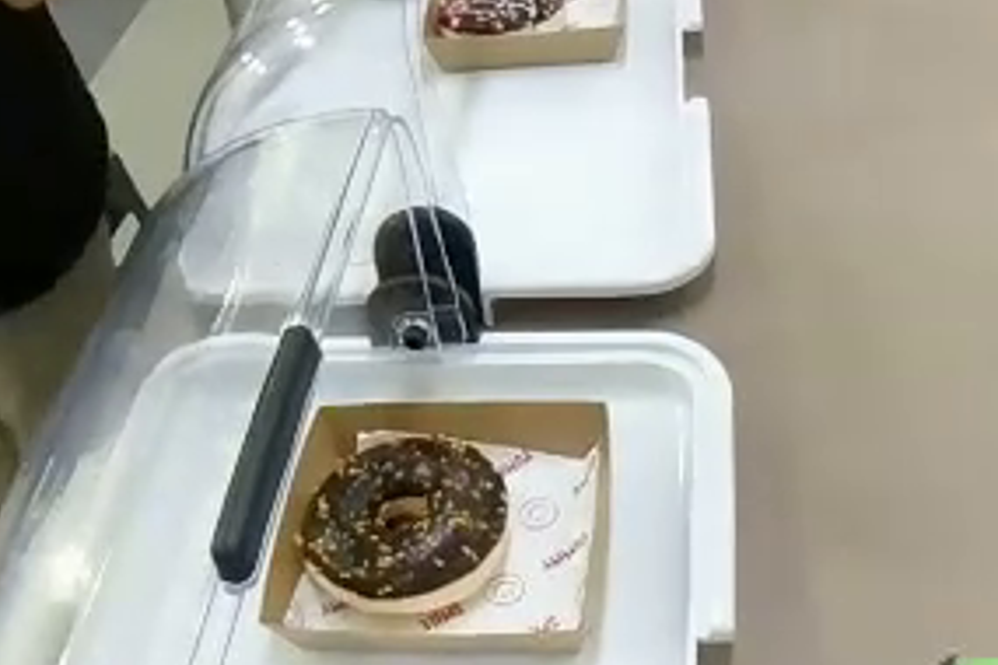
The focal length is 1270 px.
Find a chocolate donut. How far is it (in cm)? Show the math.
Location: (400, 533)
Edges: (302, 526), (506, 526)
Apparent size = 506 - 302 = 204 px
Actual size: about 9.3 cm
Depth = focal length * actual size / apparent size = 1270 * 9.3 / 204 = 57.9 cm
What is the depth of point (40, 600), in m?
0.551
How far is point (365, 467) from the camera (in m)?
0.604
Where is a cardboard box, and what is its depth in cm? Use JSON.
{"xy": [558, 428], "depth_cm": 61.2}
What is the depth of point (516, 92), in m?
0.891
